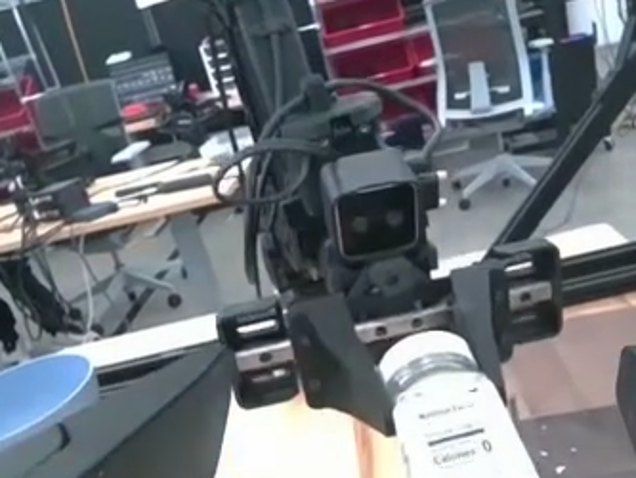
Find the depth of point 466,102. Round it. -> approximately 3.2 m
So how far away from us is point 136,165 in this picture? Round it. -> approximately 2.4 m
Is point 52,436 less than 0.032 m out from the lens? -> no
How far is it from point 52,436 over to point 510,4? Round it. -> approximately 3.4 m
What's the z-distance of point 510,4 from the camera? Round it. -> approximately 3.0 m
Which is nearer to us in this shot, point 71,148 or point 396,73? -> point 71,148
